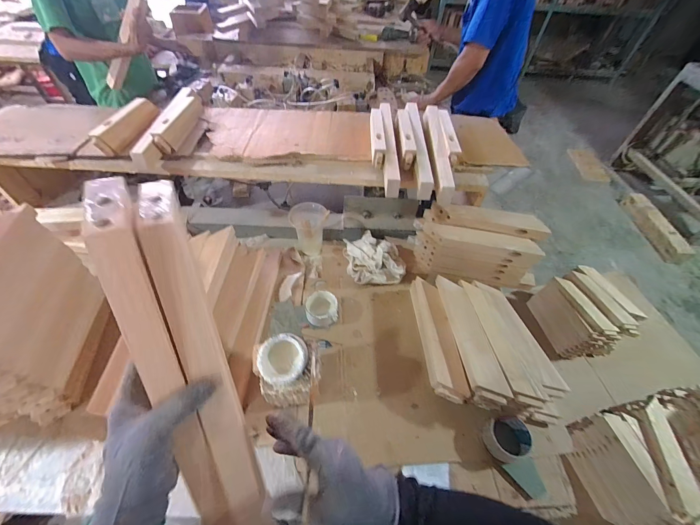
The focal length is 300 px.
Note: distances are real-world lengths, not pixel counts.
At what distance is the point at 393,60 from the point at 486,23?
2.550ft

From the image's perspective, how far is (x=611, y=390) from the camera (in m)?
1.285

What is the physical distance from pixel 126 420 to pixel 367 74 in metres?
1.621

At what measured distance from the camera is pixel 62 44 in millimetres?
995

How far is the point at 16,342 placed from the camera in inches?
20.85

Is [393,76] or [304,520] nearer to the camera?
[304,520]

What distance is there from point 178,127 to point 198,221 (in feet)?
0.892

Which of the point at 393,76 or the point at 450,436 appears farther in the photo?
the point at 393,76

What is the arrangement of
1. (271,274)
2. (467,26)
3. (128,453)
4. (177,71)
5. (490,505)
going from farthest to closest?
1. (177,71)
2. (467,26)
3. (271,274)
4. (490,505)
5. (128,453)

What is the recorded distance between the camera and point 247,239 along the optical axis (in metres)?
0.954

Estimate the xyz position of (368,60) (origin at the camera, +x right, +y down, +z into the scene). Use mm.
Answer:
(102, -1111, 1623)

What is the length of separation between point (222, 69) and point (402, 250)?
1.361 metres

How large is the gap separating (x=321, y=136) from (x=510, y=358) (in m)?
0.768

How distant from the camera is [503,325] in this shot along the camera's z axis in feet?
2.251

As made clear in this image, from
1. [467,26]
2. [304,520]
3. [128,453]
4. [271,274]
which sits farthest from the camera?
[467,26]

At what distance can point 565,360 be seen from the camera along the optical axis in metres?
1.365

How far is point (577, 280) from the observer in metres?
1.296

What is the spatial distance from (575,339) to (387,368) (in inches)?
41.49

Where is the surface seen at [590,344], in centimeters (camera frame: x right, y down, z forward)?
(99.7, 33.8, 122.2)

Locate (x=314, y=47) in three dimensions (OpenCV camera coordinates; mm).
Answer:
(-195, -1181, 1624)

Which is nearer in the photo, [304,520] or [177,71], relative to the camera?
[304,520]

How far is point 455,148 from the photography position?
73.0 centimetres

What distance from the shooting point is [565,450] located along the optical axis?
619 mm
